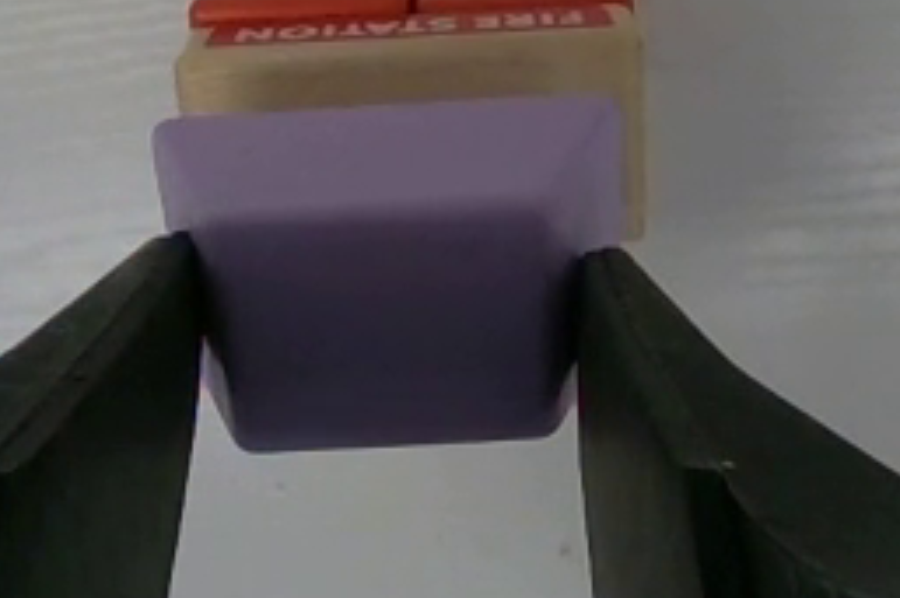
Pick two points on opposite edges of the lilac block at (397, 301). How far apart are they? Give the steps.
True span ≈ 3.5 cm
Edges: (386, 105), (405, 440)
Apparent span = sqrt((405 - 386)^2 + (440 - 105)^2) = 336 px
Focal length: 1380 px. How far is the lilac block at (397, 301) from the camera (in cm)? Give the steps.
Distance = focal length * true span / apparent span = 1380 * 3.5 / 336 = 14.4 cm
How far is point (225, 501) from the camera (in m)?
0.281
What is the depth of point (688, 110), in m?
0.252
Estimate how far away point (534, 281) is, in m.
0.139
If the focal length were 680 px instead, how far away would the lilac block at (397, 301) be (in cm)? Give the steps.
Distance = focal length * true span / apparent span = 680 * 3.5 / 336 = 7.1 cm
